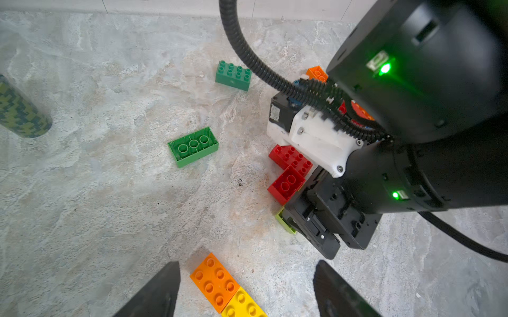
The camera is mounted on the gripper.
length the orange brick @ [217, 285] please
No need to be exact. approx. 2 inches
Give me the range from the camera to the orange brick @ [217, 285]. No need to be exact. approx. 8 inches
